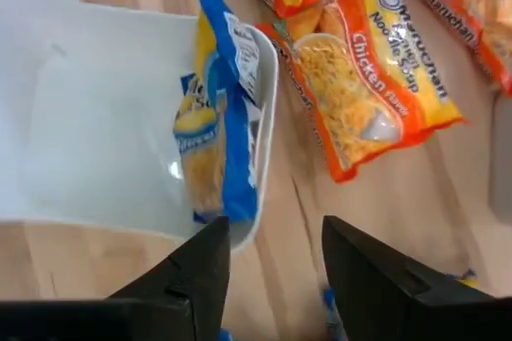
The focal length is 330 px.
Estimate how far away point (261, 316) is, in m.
0.267
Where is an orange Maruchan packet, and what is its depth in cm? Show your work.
Location: (378, 103)
Opposite edges: (304, 103), (423, 45)
Size in pixels = √((423 − 304)² + (103 − 45)²) = 132 px
Actual size ≈ 10.0 cm
Depth = focal length × actual size / size in pixels = 330 × 10.0 / 132 = 25.0 cm
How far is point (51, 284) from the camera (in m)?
0.260
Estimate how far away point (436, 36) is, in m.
0.280
